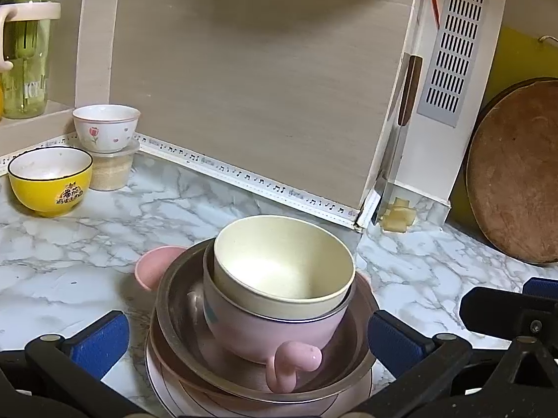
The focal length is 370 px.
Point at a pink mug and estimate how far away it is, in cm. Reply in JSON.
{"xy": [290, 347], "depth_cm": 22.6}
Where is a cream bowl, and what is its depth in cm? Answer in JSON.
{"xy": [105, 128], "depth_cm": 51.8}
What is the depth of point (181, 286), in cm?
31.3
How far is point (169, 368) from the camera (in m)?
0.268
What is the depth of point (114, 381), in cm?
29.8
